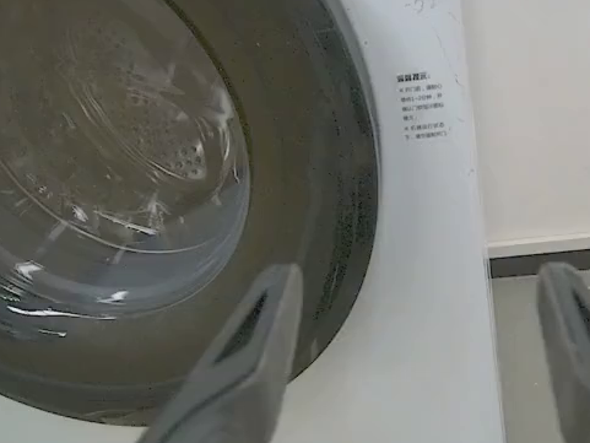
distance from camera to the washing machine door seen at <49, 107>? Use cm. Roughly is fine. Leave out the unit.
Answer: 53
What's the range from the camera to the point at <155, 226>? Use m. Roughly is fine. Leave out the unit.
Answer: 0.56
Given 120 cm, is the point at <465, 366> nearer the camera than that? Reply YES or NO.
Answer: YES
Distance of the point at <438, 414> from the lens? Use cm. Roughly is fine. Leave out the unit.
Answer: 52
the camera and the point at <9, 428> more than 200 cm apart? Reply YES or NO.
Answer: NO
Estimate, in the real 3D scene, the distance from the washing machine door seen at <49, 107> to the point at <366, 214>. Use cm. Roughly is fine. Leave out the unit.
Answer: 29
